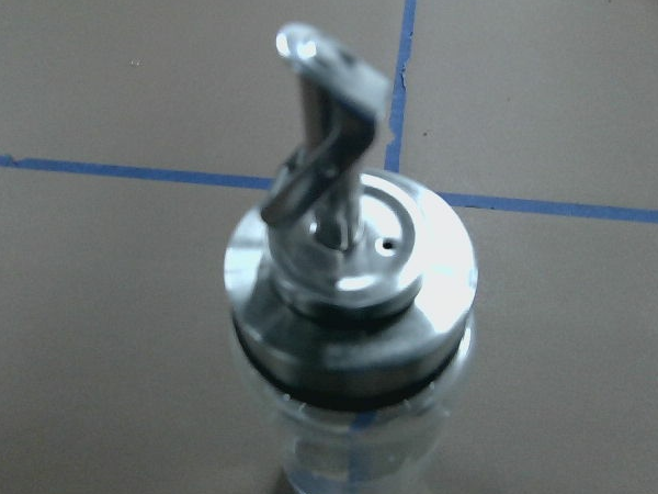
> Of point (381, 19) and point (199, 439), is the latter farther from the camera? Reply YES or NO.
NO
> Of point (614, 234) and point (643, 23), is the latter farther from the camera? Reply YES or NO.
YES
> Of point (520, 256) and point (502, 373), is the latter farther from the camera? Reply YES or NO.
NO
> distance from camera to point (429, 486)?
About 0.229 meters
